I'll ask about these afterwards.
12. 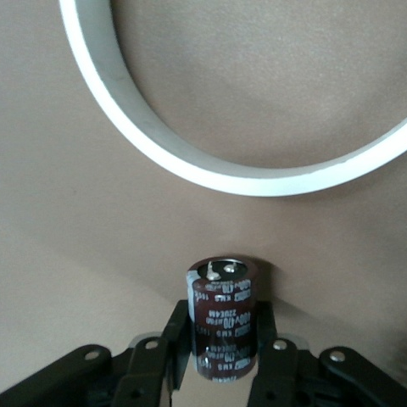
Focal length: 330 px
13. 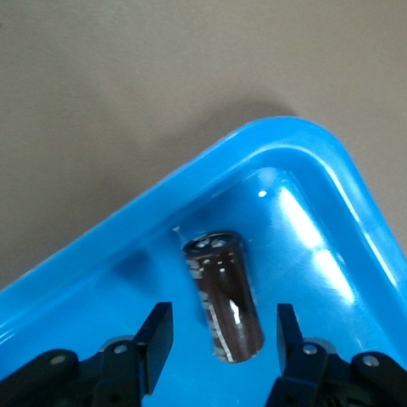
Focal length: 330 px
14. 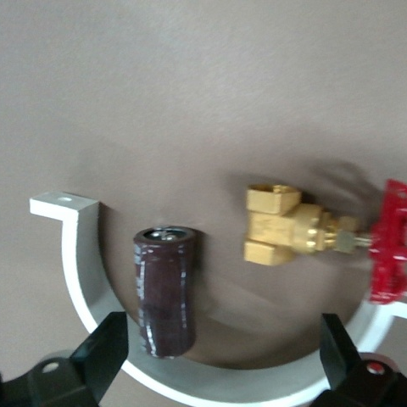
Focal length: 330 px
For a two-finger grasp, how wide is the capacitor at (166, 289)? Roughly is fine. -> About 3 centimetres
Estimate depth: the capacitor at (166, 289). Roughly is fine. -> About 16 centimetres
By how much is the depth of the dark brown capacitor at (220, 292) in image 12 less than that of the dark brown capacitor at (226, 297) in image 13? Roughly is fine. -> 2 centimetres
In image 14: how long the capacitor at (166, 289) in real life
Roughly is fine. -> About 7 centimetres
